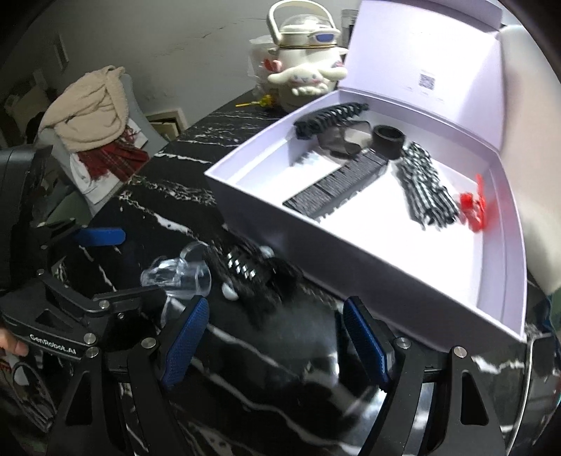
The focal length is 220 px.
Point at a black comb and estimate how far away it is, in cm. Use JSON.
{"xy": [318, 200], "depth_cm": 15.7}
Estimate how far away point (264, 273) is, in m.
0.126
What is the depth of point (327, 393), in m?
0.102
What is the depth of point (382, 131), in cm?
20.9
